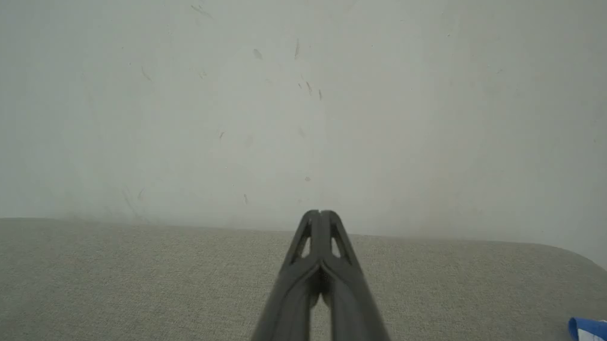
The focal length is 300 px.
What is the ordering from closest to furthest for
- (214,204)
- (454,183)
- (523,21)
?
(523,21) < (454,183) < (214,204)

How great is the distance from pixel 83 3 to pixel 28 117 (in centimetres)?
27.3

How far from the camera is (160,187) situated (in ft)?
2.01

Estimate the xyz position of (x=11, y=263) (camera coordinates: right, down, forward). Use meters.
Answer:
(-0.388, 0.123, 0.394)

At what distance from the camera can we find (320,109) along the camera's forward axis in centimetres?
49.3

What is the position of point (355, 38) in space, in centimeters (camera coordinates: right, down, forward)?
(7.7, -19.6, 44.2)

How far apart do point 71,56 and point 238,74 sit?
0.30 meters

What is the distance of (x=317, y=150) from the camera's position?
20.55 inches

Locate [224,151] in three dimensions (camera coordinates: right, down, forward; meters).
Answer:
(-0.144, -0.033, 0.554)

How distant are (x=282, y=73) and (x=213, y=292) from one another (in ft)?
1.10

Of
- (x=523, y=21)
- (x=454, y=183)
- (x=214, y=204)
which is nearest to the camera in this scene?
(x=523, y=21)

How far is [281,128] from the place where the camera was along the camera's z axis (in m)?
0.52

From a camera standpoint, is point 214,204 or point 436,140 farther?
point 214,204

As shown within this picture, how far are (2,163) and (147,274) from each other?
1.885 ft

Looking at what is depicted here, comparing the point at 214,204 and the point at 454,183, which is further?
the point at 214,204

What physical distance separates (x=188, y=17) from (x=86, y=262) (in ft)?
1.25

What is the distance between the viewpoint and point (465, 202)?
1.679ft

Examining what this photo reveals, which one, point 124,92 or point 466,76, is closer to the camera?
point 466,76

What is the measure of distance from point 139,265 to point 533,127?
0.60 meters

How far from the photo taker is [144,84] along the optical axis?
0.53m

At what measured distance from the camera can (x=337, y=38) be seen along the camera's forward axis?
44.6 centimetres

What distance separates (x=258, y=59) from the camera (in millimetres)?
479

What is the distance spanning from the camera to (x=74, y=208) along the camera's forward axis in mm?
677
